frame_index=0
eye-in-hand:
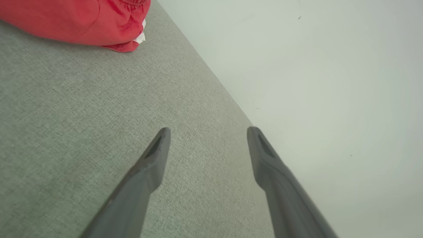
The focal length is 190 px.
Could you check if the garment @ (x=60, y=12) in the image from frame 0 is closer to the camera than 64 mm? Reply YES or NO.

NO

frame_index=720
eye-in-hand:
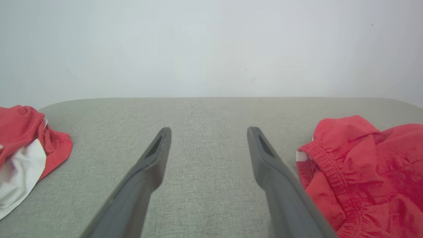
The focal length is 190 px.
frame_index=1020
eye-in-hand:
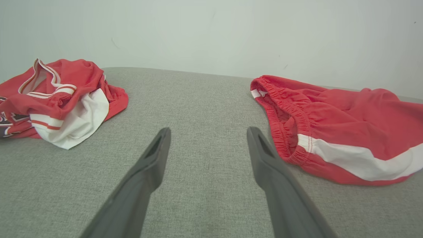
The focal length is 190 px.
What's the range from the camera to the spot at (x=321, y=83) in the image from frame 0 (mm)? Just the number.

610

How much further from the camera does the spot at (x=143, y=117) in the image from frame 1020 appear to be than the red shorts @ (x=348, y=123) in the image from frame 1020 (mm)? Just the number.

70

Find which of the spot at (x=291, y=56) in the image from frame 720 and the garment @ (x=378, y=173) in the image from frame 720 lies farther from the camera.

spot at (x=291, y=56) in the image from frame 720

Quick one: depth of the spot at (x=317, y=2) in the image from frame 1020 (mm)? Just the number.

563

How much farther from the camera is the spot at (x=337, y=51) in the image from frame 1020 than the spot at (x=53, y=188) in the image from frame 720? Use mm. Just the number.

416

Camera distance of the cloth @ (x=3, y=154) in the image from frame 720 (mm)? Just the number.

200

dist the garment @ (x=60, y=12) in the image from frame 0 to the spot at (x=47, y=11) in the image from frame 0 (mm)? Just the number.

9

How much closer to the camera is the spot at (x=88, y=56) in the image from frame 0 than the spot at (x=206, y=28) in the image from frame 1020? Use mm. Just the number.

421

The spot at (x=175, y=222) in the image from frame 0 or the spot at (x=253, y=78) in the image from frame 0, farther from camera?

spot at (x=253, y=78) in the image from frame 0

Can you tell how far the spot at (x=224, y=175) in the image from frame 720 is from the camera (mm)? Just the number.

243

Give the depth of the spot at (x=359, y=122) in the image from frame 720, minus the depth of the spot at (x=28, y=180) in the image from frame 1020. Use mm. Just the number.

79

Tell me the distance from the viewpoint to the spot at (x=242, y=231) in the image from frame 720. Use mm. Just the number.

187

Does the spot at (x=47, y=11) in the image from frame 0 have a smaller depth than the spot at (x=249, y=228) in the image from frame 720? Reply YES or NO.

YES

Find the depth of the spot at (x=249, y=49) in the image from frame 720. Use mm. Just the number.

604

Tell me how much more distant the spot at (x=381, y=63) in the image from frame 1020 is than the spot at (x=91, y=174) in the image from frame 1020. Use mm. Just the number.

448

